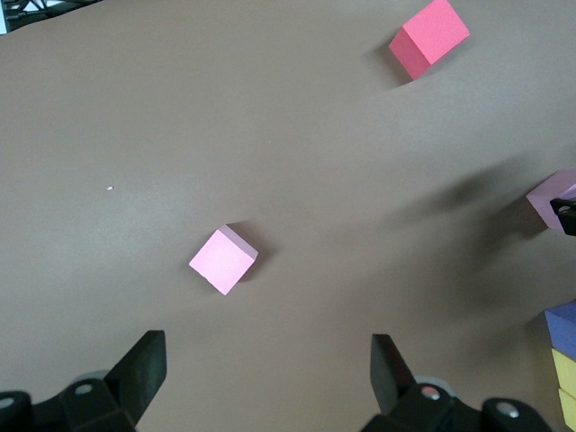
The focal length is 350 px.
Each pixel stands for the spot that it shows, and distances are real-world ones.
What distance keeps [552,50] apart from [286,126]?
38.3cm

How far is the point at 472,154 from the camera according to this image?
492mm

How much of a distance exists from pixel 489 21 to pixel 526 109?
13.3 centimetres

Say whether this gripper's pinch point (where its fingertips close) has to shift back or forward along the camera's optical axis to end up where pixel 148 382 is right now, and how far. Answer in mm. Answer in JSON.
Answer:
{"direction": "back", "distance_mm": 31}

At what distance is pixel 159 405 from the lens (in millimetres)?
523

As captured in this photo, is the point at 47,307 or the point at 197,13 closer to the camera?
the point at 197,13

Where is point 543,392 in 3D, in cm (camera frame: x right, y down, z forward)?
(38.1, 26.1, 52.3)

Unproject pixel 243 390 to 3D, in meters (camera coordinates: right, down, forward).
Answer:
(-0.071, 0.255, 0.521)

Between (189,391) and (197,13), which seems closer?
(197,13)

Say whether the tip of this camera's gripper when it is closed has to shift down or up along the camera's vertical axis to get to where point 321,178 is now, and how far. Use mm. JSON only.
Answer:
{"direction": "up", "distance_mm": 121}

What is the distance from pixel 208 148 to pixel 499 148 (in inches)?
16.20

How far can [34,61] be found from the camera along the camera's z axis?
48.0cm

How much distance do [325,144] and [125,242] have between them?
31.9cm

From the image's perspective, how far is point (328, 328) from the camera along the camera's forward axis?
0.512m

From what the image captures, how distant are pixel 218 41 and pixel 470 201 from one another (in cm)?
42.0

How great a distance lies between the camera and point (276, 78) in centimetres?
48.3

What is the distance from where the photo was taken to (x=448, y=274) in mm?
507

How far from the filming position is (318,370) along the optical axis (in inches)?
20.40

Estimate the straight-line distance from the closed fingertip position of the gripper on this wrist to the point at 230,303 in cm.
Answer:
35.8

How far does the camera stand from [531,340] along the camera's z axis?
1.693 ft

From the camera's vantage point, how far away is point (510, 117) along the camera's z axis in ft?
1.600

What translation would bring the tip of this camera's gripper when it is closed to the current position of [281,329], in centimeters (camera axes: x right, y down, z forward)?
(-0.4, 9.9, 34.8)

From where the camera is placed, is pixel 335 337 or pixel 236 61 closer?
pixel 236 61

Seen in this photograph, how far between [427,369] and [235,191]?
0.388m

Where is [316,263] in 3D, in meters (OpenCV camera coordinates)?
(0.037, 0.062, 0.504)
